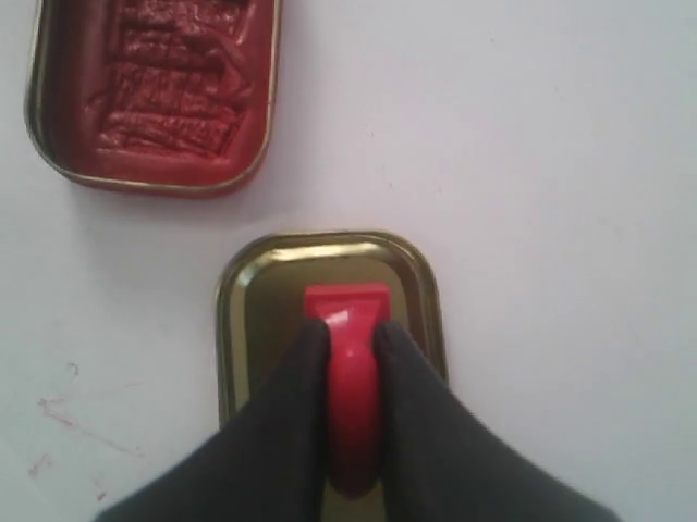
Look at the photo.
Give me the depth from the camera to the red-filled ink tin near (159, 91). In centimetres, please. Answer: 19.8 cm
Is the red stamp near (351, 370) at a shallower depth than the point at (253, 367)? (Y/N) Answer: Y
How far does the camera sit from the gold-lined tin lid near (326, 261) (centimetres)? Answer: 20.6 cm
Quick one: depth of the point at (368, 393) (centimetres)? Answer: 10.0 cm
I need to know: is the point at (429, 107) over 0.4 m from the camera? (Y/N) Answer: N
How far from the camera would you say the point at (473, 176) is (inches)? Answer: 8.7 in
